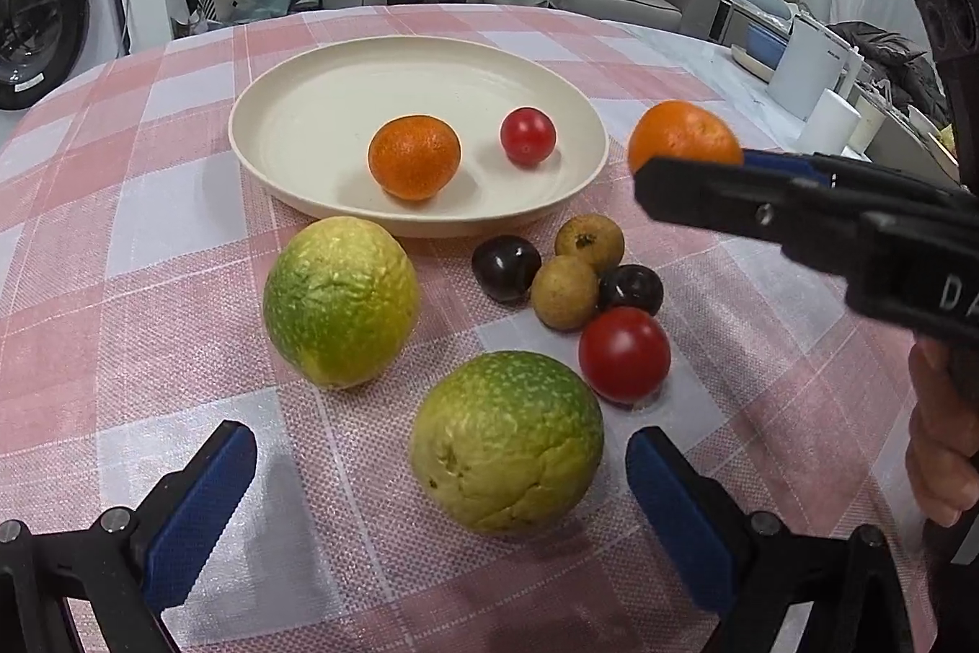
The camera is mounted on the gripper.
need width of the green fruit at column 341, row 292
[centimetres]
My estimate is 4.4 cm.
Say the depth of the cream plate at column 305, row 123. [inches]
Approximately 9.0 in.
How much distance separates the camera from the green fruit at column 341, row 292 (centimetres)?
11.2 cm.
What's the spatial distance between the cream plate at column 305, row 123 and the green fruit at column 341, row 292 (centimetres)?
The distance is about 16.0 cm.
